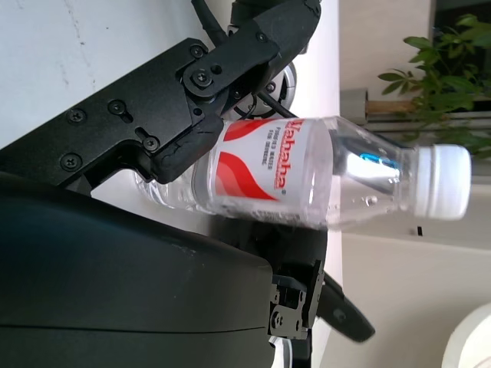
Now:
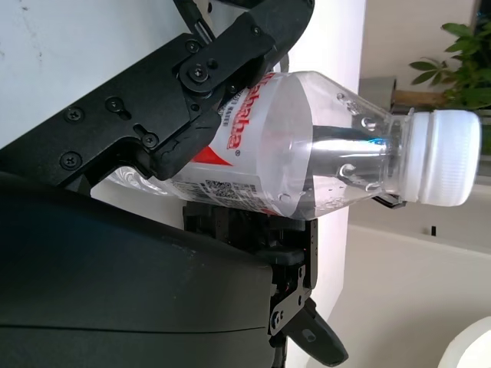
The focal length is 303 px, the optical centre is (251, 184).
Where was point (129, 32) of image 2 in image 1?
hidden
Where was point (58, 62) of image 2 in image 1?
hidden
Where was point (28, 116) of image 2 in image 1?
hidden
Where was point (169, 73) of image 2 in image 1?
moved
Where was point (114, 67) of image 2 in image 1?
hidden
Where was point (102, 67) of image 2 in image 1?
hidden
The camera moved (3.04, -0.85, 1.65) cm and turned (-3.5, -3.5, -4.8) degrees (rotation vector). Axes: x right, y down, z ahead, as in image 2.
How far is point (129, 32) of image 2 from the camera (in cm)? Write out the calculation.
In image 1: hidden, so can't triangulate
Depth by eye ≈ 17.0 cm
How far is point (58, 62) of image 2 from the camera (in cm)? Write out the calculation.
In image 1: hidden, so can't triangulate
Depth by eye ≈ 14.3 cm
